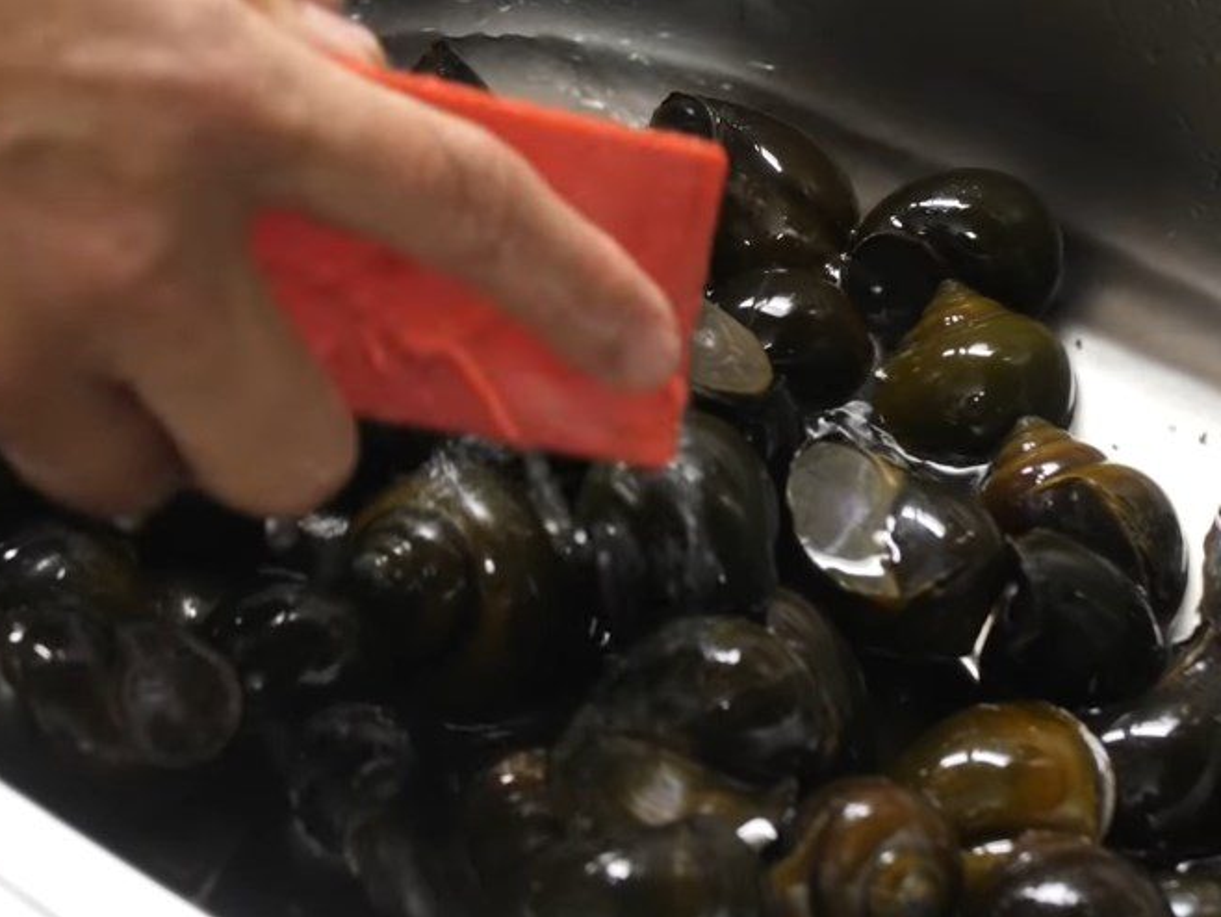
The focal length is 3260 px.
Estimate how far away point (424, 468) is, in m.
0.630
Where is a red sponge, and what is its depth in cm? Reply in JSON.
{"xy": [470, 336], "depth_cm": 53.1}
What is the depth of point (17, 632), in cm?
57.7
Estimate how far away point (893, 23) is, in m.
0.826
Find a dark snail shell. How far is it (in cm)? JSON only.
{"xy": [715, 700], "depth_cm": 58.2}
